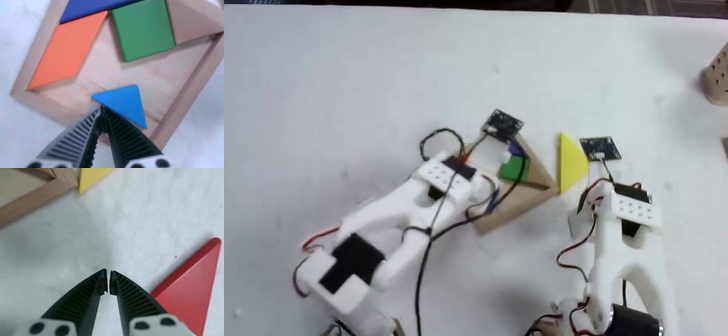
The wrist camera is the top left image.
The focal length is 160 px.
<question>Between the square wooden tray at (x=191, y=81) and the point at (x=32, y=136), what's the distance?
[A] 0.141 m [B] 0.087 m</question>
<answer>A</answer>
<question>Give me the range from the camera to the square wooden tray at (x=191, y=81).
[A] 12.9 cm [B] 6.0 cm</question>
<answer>A</answer>
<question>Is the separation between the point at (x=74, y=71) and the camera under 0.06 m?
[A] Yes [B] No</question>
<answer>B</answer>
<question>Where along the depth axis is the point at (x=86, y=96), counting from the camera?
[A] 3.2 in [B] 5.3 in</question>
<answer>B</answer>
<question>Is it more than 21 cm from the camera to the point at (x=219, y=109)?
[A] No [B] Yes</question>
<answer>A</answer>
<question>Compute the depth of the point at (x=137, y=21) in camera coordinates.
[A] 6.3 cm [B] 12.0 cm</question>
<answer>B</answer>
